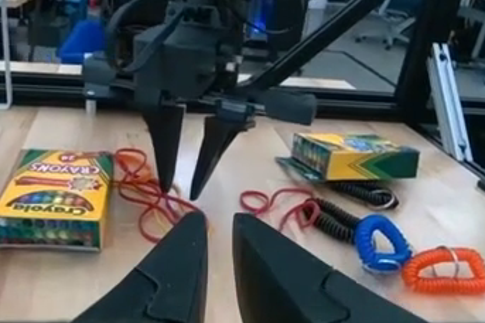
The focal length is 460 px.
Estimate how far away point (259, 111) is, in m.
0.342
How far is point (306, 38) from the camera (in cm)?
56.8
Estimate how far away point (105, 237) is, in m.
0.334
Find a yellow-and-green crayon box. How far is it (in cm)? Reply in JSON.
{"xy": [347, 157], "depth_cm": 41.4}
